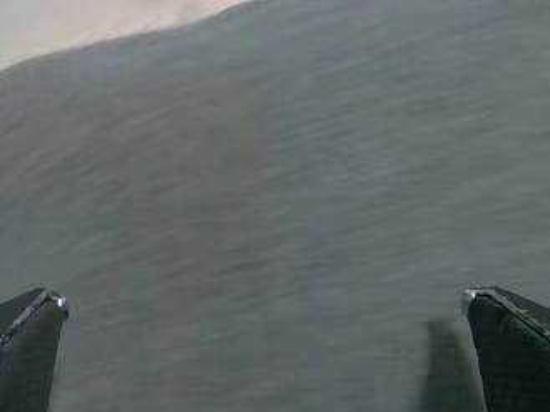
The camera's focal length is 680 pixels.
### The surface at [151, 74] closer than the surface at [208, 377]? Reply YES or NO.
NO

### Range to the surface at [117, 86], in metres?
0.179 meters

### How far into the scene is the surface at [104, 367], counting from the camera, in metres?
0.130 meters

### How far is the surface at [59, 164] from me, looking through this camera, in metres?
0.168 meters

